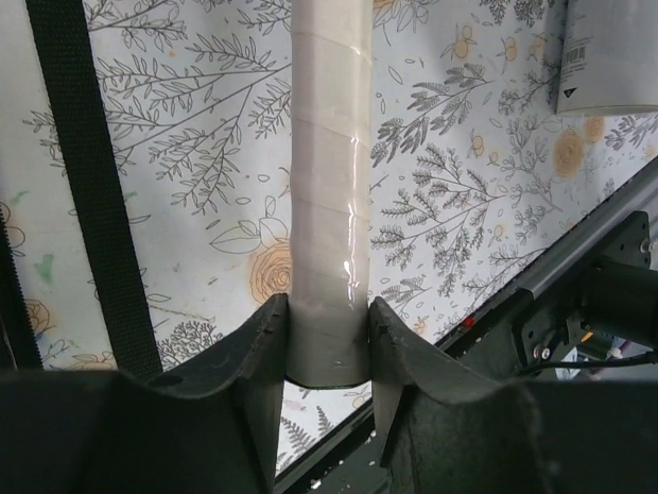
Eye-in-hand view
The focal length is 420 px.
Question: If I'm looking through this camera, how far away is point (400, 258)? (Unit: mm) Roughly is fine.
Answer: approximately 264 mm

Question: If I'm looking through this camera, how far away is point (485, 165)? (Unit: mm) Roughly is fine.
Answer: approximately 287 mm

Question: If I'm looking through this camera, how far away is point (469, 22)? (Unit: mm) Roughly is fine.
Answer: approximately 258 mm

